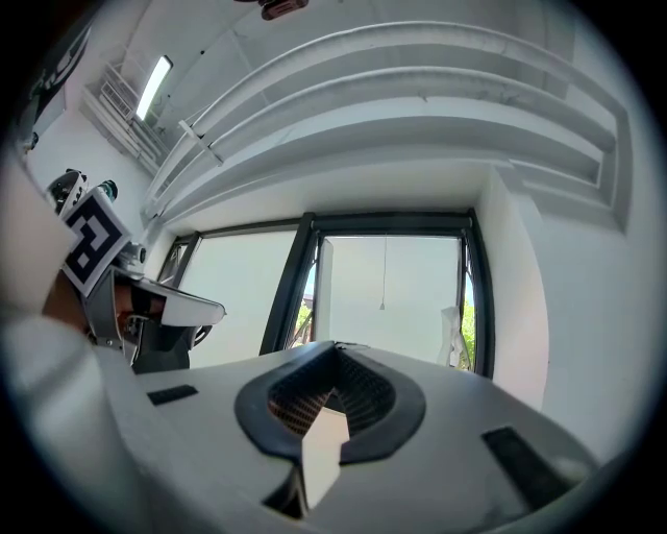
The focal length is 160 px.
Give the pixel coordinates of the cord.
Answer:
(381,307)

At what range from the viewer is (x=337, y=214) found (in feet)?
2.999

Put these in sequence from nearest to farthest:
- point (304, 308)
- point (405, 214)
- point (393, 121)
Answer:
1. point (393, 121)
2. point (405, 214)
3. point (304, 308)

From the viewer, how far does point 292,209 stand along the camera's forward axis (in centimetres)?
94.0

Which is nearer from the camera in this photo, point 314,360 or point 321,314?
point 314,360

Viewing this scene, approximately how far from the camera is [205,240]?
1545 mm

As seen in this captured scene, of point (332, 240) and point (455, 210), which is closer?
point (455, 210)

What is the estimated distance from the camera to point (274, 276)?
1.007 metres

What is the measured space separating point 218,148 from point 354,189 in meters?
0.923

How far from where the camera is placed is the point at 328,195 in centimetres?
78.5

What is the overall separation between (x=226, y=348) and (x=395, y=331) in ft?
4.102

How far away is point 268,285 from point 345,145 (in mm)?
926

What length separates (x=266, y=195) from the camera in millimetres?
855

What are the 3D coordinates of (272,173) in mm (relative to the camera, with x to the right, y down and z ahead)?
(-322, -473, 731)

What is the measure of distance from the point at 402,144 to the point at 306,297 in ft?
3.033

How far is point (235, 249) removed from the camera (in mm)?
1261

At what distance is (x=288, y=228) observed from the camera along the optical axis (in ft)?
3.414

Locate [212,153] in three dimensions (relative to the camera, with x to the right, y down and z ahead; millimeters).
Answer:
(-807, -728, 760)
